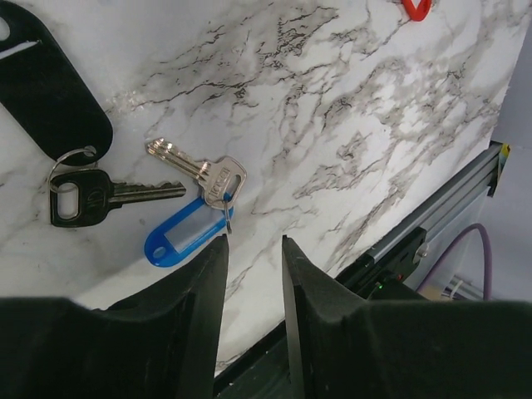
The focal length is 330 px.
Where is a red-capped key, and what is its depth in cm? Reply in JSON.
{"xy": [416, 14], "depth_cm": 19.7}
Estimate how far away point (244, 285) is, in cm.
20.8
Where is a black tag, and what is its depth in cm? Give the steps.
Location: (43, 91)
Edges: (7, 108), (70, 65)
Size in the image = √((70 - 7)² + (108 - 65)²) = 76 px
Real size ≈ 2.2 cm
Distance from the camera = focal length · real size / size in the image = 330 · 2.2 / 76 = 9.6 cm
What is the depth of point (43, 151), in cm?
10.1
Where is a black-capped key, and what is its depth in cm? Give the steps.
Location: (100, 195)
Edges: (49, 201), (184, 188)
Size in the image = √((184 - 49)² + (201 - 188)²) = 136 px
Real size ≈ 5.1 cm
Distance from the camera = focal length · real size / size in the image = 330 · 5.1 / 136 = 12.4 cm
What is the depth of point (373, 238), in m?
0.308
